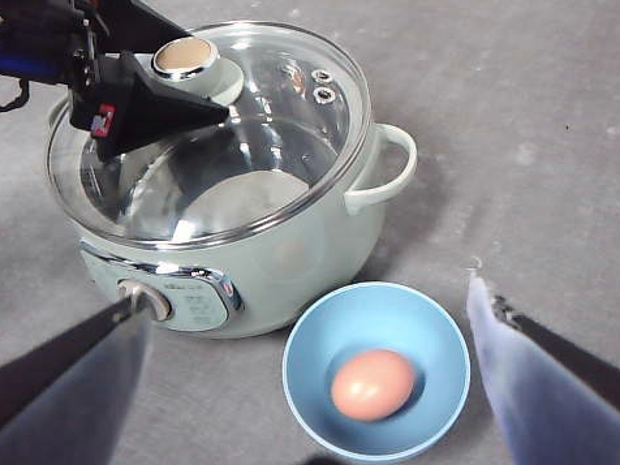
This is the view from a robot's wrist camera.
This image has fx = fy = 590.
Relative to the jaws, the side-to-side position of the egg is 0.038 m to the right.
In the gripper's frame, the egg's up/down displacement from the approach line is 0.183 m down.
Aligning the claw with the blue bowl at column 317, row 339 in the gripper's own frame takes 0.003 m to the right and 0.175 m down.
